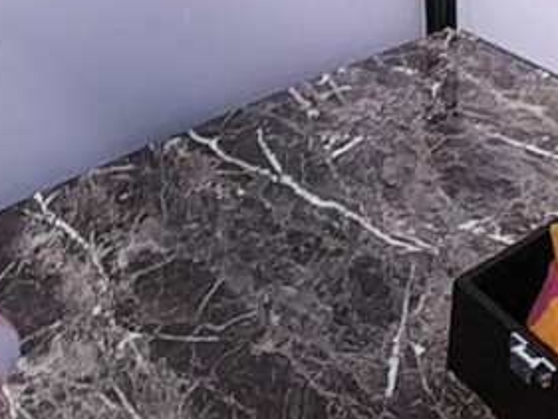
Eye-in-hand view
<question>What's the distance from my viewpoint to pixel <4, 143>? No need to be exact. Write numbers in words.</question>
<answer>Six hundred twenty-six millimetres.</answer>
<question>Any idea how far pixel <199, 50> is from pixel <16, 227>? No need to be exact. Write numbers in words.</question>
<answer>Two hundred sixty-one millimetres.</answer>
<question>I need to know: is pixel <112, 350> over 200 millimetres from the camera?</question>
<answer>Yes.</answer>
<question>Pixel <16, 227> is how far from the camera? No need to be exact. Write numbers in words.</question>
<answer>Five hundred seventy-seven millimetres.</answer>
